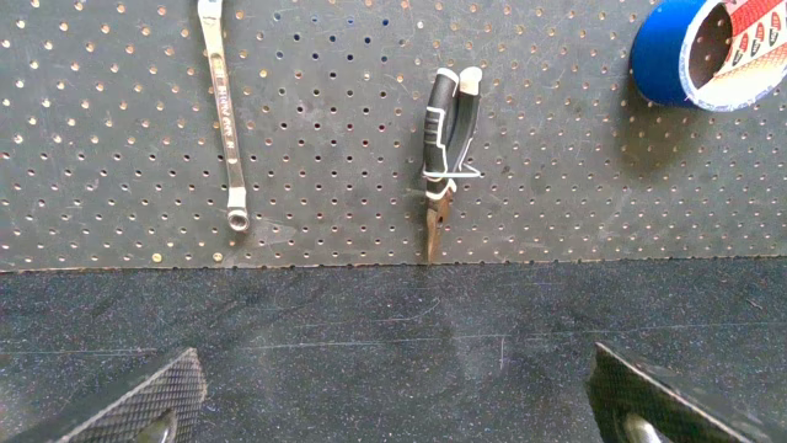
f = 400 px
Q: From the fingertips, how would one move along the gripper's axes to arrive at the tape roll? No need to be exact.
A: 24 cm to the right, 6 cm up, 29 cm forward
Q: Is the silver wrench less than 67 cm from the gripper's fingertips?
A: yes
Q: Identify whether the pegboard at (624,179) is left or right of the gripper in the image.
A: right
Q: Approach-axis distance from fingertips to the pegboard, please. No need to be exact.
A: 29 cm
